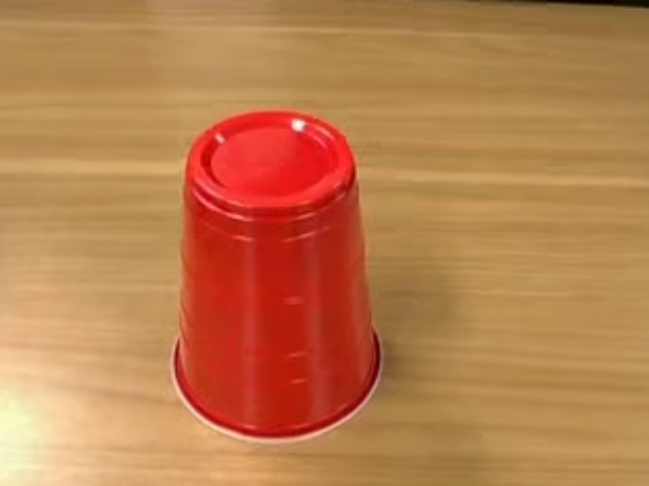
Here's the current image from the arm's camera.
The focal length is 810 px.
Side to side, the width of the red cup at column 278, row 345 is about 7 cm.
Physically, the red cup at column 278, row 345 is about 14 cm in length.
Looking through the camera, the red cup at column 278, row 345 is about 31 cm away.
